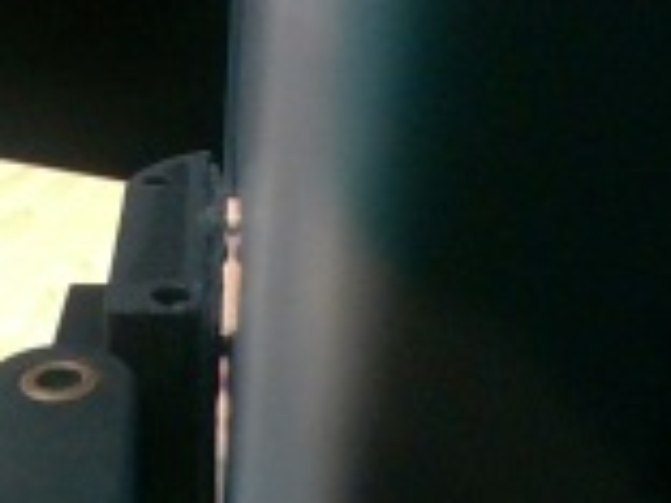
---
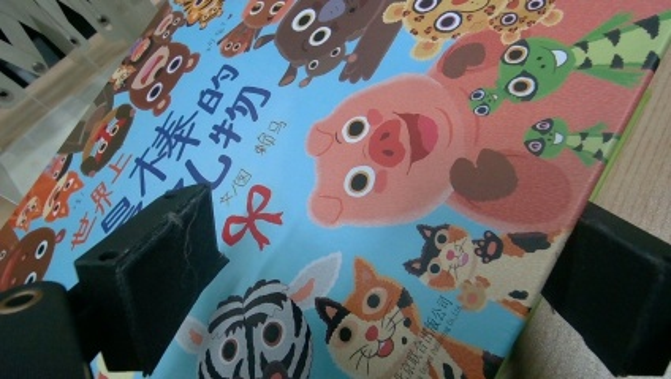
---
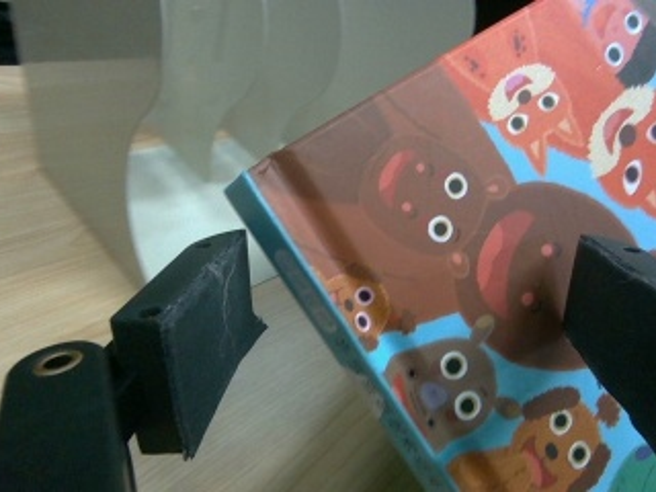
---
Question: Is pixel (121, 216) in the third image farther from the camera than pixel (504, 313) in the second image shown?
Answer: yes

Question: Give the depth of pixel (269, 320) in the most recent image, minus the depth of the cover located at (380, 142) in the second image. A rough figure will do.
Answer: 14 cm

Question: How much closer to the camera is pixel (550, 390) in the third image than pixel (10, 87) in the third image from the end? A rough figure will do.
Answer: 116 cm

